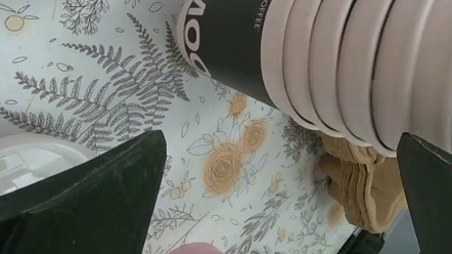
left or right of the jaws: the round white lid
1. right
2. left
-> 2.
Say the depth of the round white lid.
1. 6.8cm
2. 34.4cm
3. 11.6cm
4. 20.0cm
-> 4.
